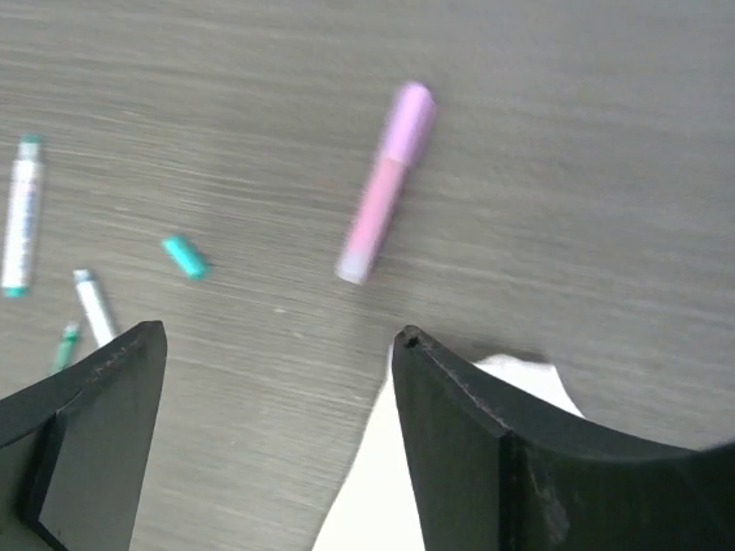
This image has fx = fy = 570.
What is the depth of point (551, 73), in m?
0.318
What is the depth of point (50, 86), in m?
0.390
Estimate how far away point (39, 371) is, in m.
0.382
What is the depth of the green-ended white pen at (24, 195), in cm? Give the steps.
Physical size ≈ 11.3 cm
Opposite edges: (14, 297), (31, 135)
Size in the image = √((31 − 14)² + (297 − 135)²) = 163 px
Distance = focal length × physical size / size in the image = 570 × 11.3 / 163 = 39.5 cm
